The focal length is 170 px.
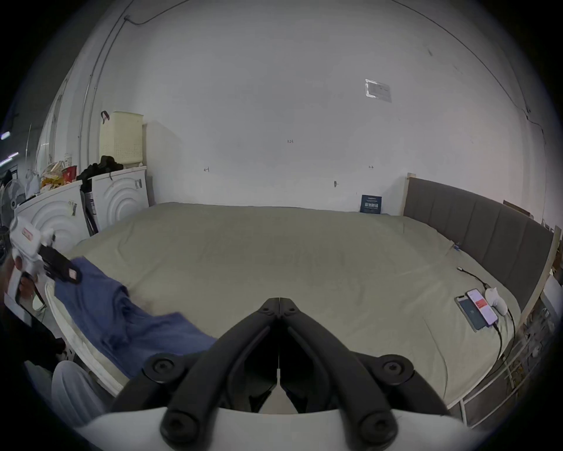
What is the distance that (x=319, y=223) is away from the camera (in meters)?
0.857

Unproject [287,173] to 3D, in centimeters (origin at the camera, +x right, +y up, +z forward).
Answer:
(4.2, 36.7, 114.2)

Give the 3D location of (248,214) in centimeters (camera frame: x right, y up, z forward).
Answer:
(-18.9, 6.4, 94.5)

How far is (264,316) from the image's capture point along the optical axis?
0.084 meters

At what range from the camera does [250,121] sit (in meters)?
1.027

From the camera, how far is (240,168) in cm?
115.1

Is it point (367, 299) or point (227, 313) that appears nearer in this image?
point (227, 313)

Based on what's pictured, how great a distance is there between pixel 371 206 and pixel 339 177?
13.54 inches

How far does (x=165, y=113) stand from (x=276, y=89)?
3.201 ft

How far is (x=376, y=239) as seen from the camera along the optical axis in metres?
0.665

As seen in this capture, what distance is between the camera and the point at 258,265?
48.0cm

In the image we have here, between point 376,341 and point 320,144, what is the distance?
113.6 centimetres

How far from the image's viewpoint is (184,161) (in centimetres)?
115.2

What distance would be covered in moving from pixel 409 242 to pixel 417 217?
44.3 cm

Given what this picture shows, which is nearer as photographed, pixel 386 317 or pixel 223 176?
pixel 386 317

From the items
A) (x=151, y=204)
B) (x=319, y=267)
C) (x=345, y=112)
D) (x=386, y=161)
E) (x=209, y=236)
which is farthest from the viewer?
(x=151, y=204)

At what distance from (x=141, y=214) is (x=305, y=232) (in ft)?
3.596

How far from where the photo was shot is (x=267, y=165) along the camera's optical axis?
1.131 metres

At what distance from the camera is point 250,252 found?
54.8 centimetres

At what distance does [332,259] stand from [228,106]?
48.27 inches

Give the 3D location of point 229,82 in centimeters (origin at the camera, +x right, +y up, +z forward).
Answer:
(-39.6, 108.1, 91.3)

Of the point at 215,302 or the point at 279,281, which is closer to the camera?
the point at 215,302

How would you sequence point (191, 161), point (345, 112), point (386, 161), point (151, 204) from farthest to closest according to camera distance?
point (151, 204)
point (191, 161)
point (386, 161)
point (345, 112)
